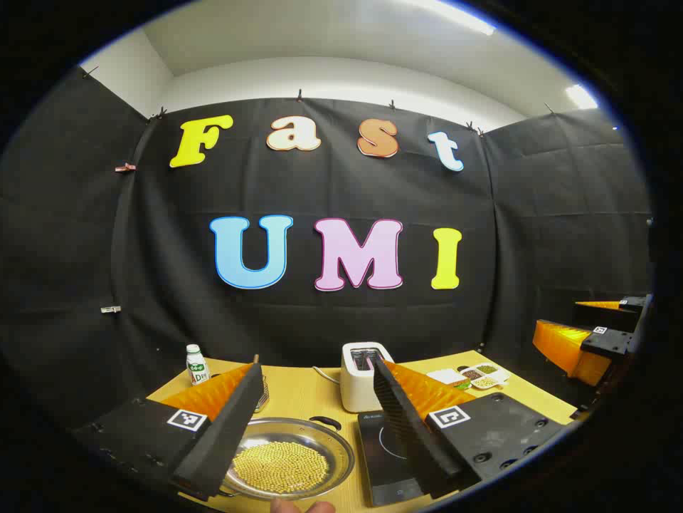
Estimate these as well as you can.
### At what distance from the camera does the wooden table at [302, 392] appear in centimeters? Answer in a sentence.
The wooden table at [302, 392] appears at a camera distance of 60.6 centimeters.

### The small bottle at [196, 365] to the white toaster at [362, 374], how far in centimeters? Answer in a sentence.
The actual distance between the small bottle at [196, 365] and the white toaster at [362, 374] is close to 43.7 centimeters.

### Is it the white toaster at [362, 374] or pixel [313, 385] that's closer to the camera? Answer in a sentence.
Of the white toaster at [362, 374] and pixel [313, 385], the lower depth value goes to the white toaster at [362, 374].

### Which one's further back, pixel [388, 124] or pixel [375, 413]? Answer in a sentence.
Of pixel [388, 124] and pixel [375, 413], the one sitting further away is pixel [388, 124].

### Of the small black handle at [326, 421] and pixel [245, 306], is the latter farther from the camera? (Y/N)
Y

